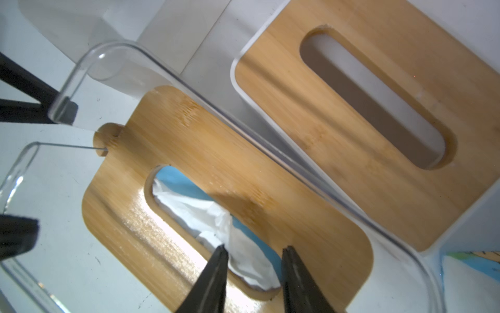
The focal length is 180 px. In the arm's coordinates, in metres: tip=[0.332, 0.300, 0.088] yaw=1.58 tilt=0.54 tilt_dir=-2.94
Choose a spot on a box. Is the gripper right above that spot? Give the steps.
Box: at (189, 141)
Going straight down, the gripper lands at: (252, 253)
Offset right in the image ≈ -0.039 m
Offset up in the image ≈ 0.059 m
Image right, in the arm's axes = (cos(yaw), sin(yaw)) = (cos(1.58), sin(1.58)) = (-0.009, 1.000)
Image up, in the arm's axes = (-sin(yaw), cos(yaw)) = (-1.000, -0.009)
Move = offset right · image right + offset up · image up = -0.039 · (-0.009, 1.000) + 0.059 · (-1.000, -0.009) = (-0.059, -0.040) m
New position = tip + move = (0.332, 0.300) + (-0.059, -0.040) = (0.273, 0.260) m
Distance to move = √((-0.059)² + (-0.040)²) = 0.071 m
Lined up (within 0.02 m)? 0.071 ≥ 0.02, so no
